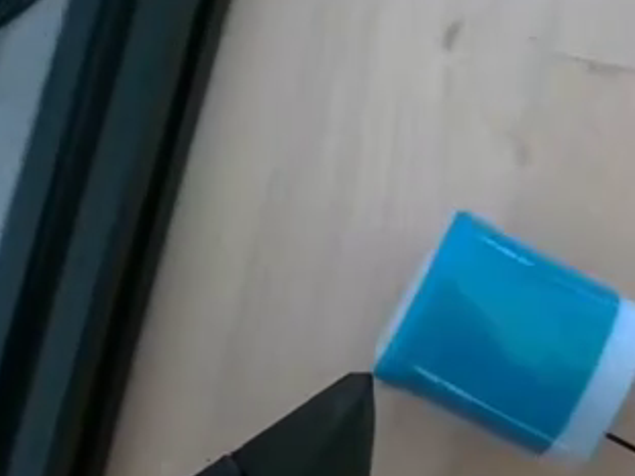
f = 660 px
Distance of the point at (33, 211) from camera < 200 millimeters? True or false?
True.
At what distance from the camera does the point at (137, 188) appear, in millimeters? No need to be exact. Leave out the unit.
128
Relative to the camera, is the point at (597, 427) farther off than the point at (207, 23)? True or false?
False.
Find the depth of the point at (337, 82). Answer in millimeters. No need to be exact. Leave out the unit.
133
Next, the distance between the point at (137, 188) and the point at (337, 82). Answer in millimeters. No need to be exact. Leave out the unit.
42
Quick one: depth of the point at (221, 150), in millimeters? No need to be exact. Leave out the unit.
137
